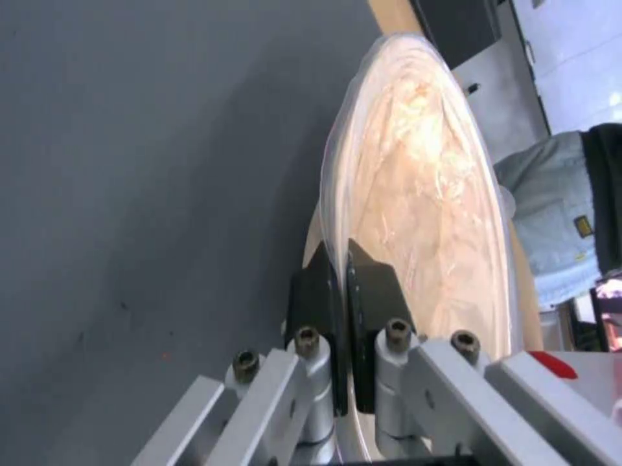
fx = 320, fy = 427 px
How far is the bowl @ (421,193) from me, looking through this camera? As far as I can tell, the bowl @ (421,193) is 20.1 cm from the camera.
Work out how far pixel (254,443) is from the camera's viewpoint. The distance from the camera to pixel (254,443) is 6.7 cm.
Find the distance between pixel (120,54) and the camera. In this image, the depth of pixel (120,54) is roughly 11.6 cm.
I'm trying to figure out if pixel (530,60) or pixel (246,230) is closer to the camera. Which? From the camera's viewpoint, the closer of pixel (530,60) and pixel (246,230) is pixel (246,230).
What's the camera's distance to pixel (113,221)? The scene depth at pixel (113,221) is 10.5 cm.
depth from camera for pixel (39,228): The camera is separated from pixel (39,228) by 9.0 cm.
